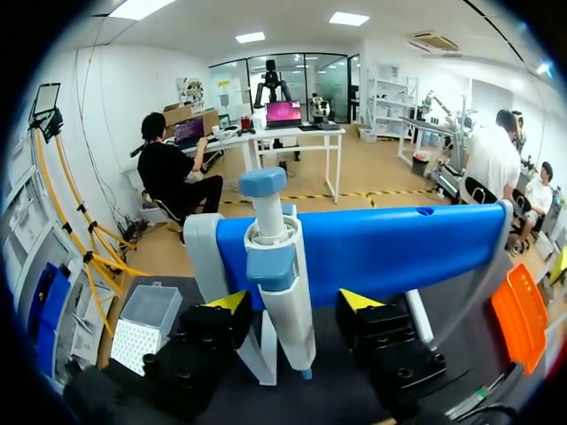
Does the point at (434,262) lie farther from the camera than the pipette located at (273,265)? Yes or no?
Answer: Yes.
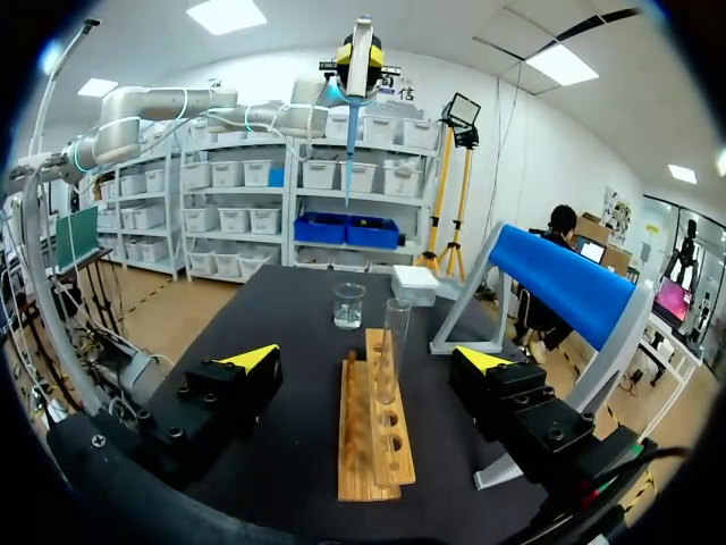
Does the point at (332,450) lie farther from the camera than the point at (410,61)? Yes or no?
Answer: No.
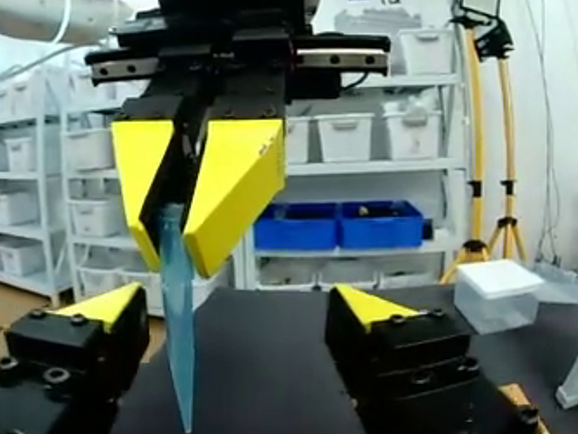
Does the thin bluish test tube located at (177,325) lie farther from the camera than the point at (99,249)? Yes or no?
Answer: No.
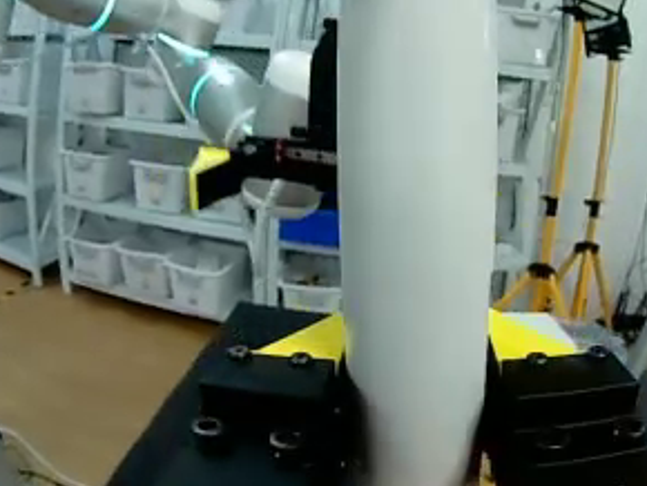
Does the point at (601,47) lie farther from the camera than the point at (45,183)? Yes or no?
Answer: No.
